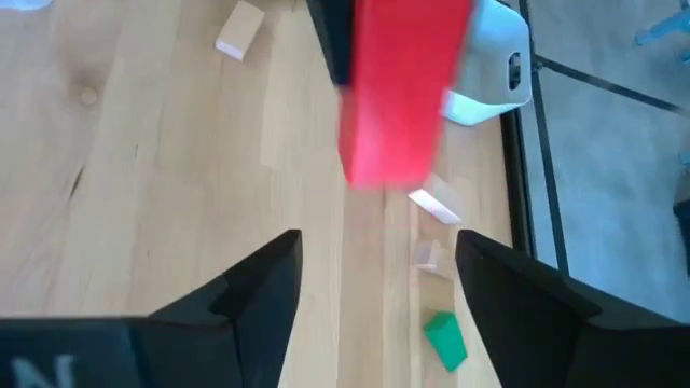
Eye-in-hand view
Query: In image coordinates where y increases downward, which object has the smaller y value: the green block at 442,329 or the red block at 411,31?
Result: The red block
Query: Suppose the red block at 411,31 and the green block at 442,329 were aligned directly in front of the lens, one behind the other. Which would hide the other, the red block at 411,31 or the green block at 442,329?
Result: The red block
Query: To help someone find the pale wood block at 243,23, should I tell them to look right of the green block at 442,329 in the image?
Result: No
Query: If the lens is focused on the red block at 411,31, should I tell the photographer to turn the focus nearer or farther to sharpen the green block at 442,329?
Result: Farther
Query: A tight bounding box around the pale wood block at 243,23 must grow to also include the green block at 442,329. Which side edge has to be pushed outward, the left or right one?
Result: Right
